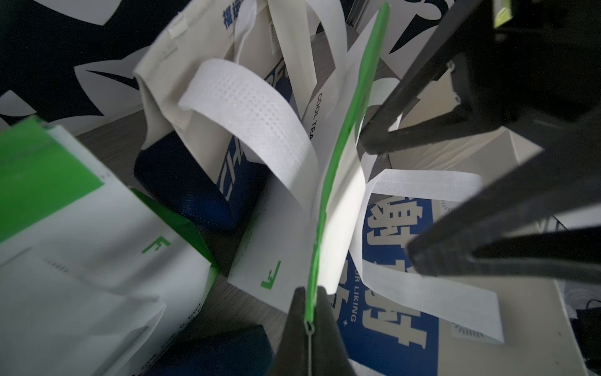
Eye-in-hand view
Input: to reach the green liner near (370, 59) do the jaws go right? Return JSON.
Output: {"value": true}
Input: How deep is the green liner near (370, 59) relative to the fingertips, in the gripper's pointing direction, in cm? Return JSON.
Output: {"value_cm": 7.9}
